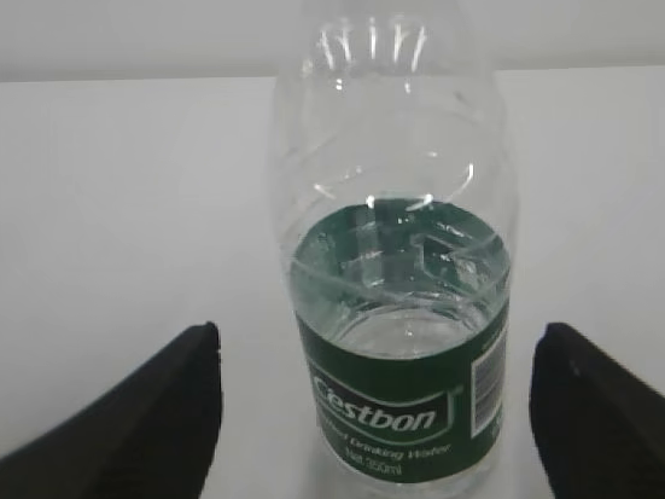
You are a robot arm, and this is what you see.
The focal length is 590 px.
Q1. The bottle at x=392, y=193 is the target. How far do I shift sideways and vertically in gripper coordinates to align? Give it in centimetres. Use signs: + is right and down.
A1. [1.4, 4.3]

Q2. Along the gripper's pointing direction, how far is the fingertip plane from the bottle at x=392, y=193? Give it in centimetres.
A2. 18.9

